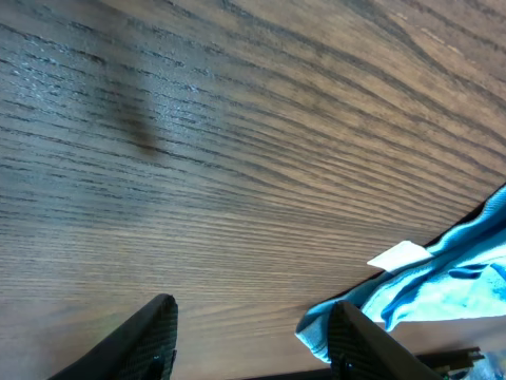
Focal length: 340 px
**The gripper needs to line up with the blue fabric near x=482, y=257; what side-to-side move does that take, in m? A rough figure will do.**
0.12 m to the right

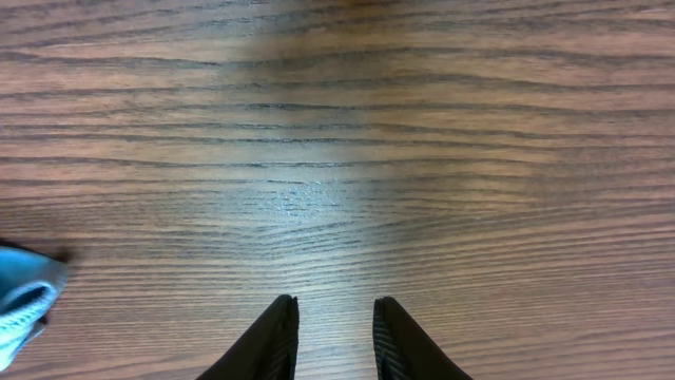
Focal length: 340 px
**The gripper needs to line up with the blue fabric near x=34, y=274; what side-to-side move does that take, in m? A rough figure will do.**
0.13 m to the left

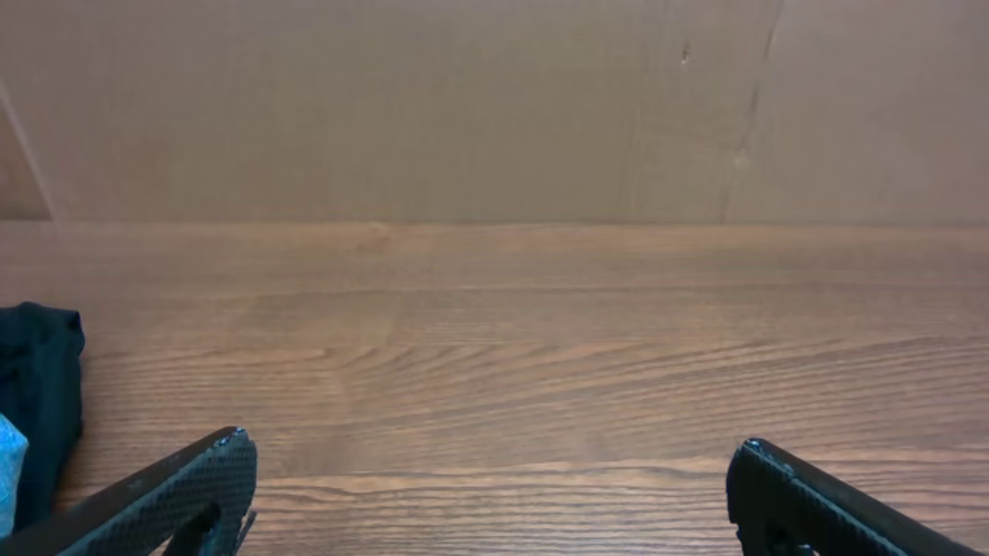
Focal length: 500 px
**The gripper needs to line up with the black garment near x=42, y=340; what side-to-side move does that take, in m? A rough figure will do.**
0.27 m to the left

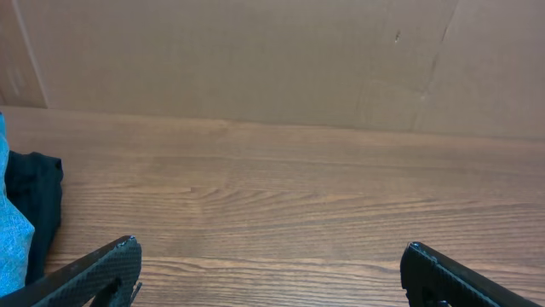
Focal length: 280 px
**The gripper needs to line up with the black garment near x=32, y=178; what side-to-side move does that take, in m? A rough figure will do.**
0.26 m to the left

